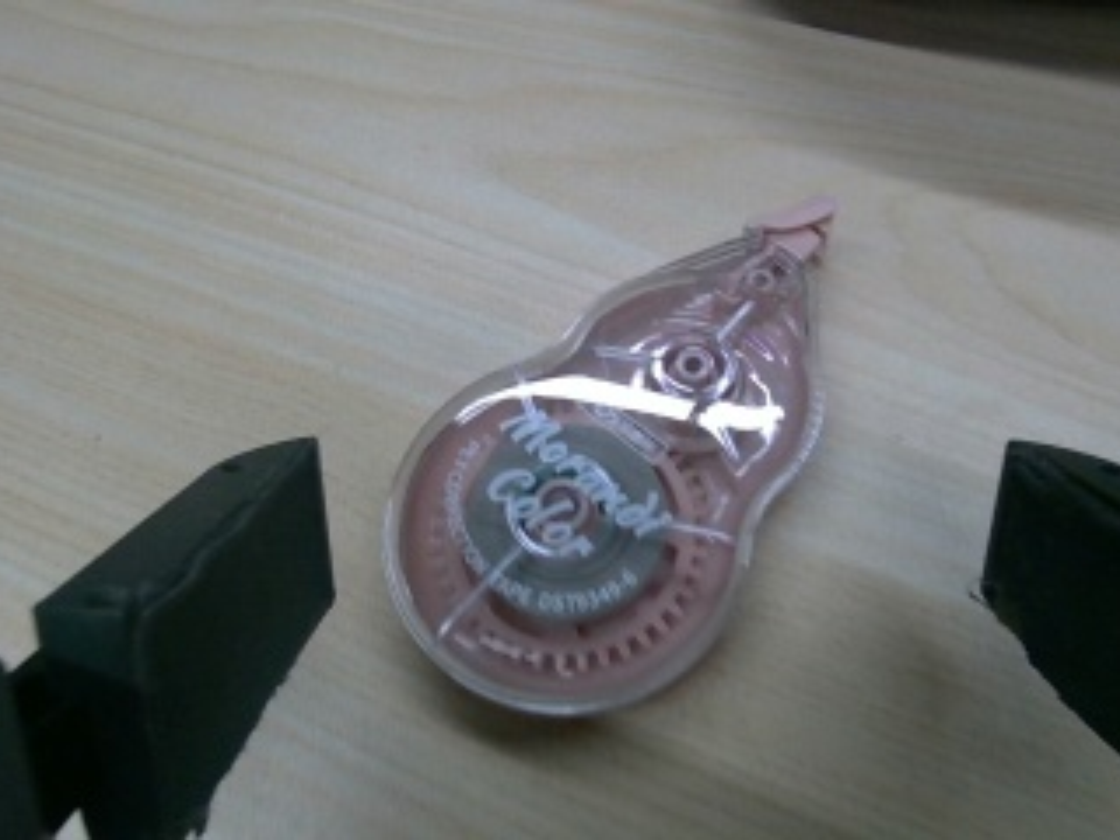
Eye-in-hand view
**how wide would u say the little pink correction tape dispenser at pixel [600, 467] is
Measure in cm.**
Looks like 4.8 centimetres.

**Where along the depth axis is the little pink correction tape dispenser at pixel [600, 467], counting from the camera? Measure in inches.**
Its depth is about 4.3 inches.

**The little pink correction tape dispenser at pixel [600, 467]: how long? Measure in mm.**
My estimate is 71 millimetres.

